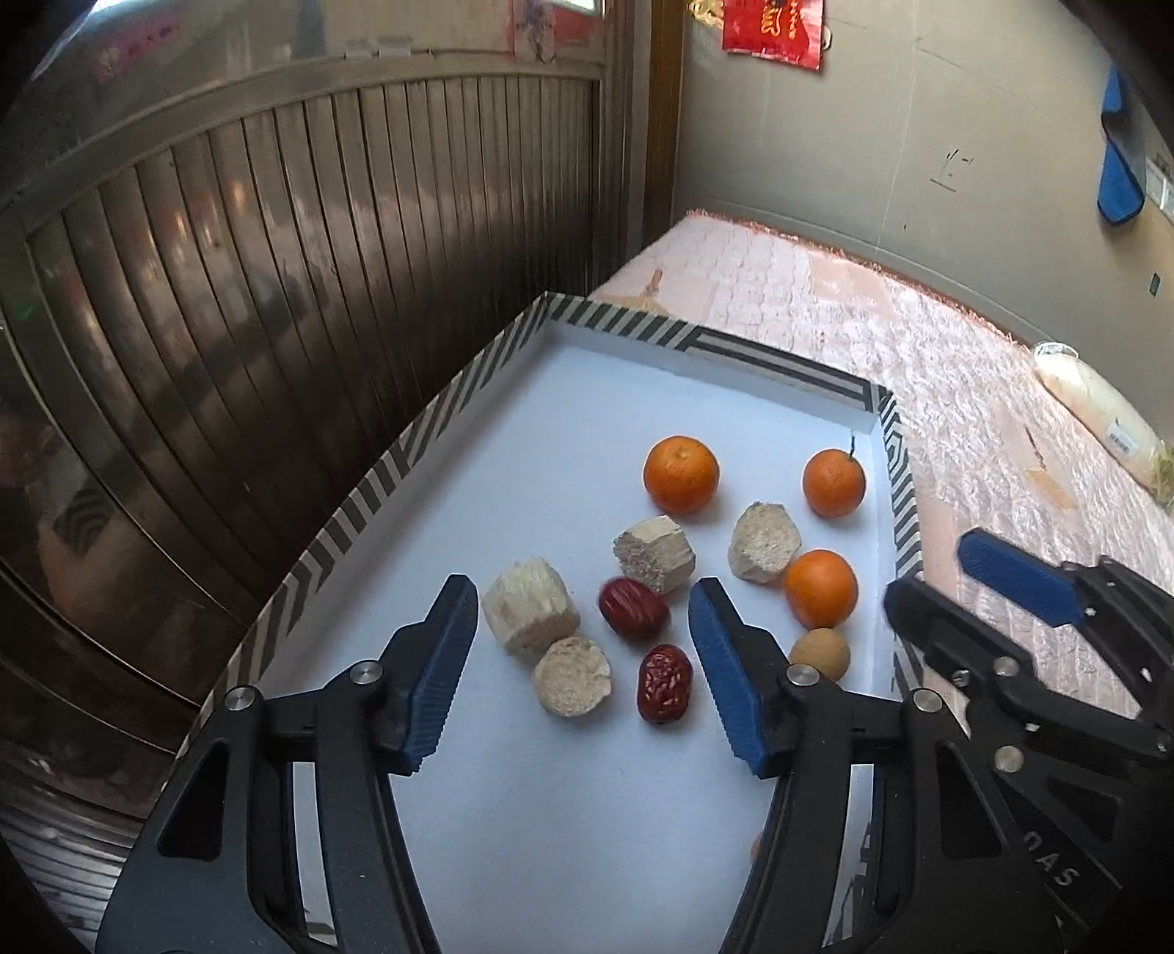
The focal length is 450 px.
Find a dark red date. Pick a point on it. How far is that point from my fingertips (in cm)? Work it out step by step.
Where the fingertips would meet: pixel (579, 597), depth ≈ 13.1 cm
Dark red date: pixel (633, 610), depth ≈ 15.4 cm
Ahead = object depth − fingertip depth = 15.4 − 13.1 = 2.3 cm
Right of the fingertips ≈ 1.9 cm
Down from the fingertips ≈ 1.1 cm
Distance = √(ahead² + right² + down²) = √(2.3² + 1.9² + 1.1²) = 3.2 cm
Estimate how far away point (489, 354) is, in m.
0.23
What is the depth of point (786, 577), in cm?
16.2
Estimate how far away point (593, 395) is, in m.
0.26
